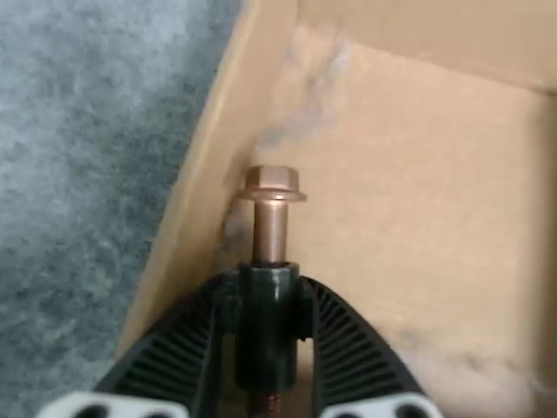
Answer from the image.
[request] Estimate the distance from the camera to the spot at (x=102, y=271).
[reply] 0.154 m
[request] Which is nearer in depth, the spot at (x=109, y=223) or the black sleeve seen at (x=264, y=326)?
[reply] the black sleeve seen at (x=264, y=326)
[request] In the actual world, the cardboard box seen at (x=418, y=219) is how far from the copper bolt seen at (x=271, y=210)?
[reply] 0.080 m
